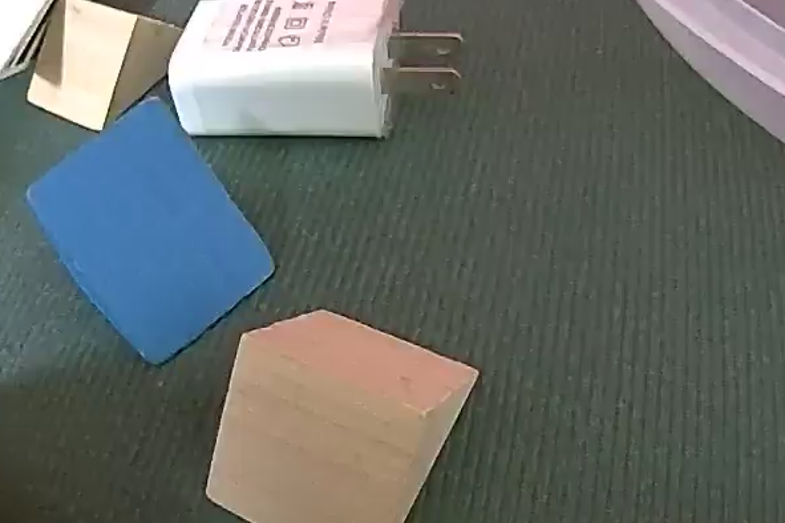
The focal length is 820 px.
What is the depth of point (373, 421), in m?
0.109
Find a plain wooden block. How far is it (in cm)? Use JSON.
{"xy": [336, 442], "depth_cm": 11.1}
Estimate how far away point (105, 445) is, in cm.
12.5
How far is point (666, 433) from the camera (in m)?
0.128
